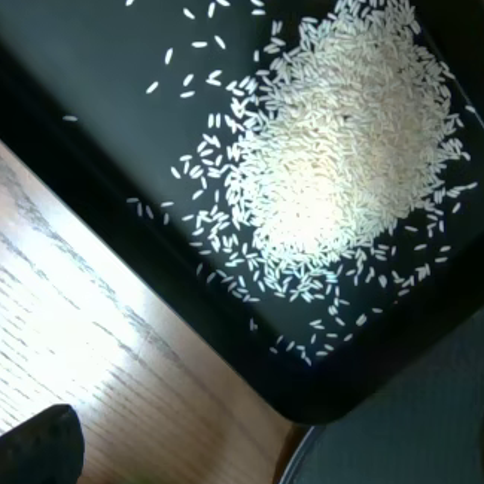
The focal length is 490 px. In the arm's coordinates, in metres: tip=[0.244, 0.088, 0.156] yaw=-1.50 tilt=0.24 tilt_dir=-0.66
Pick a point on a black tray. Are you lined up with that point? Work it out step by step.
Black tray: pixel (43, 55)
Going straight down, the gripper lands at: (232, 234)
Gap right in the picture ~ -0.083 m
Gap up in the picture ~ 0.086 m
Picture right, in the arm's axes = (cos(yaw), sin(yaw)) = (cos(-1.50), sin(-1.50)) = (0.071, -0.997)
Picture up, in the arm's axes = (-sin(yaw), cos(yaw)) = (0.997, 0.071)
Move = gap right * picture right + gap up * picture up = -0.083 * (0.071, -0.997) + 0.086 * (0.997, 0.071) = (0.080, 0.089) m
New position = tip + move = (0.244, 0.088) + (0.080, 0.089) = (0.324, 0.177) m
Length of the move = sqrt(0.080**2 + 0.089**2) = 0.120 m
Lined up (within 0.02 m)? 0.120 >= 0.02, so no
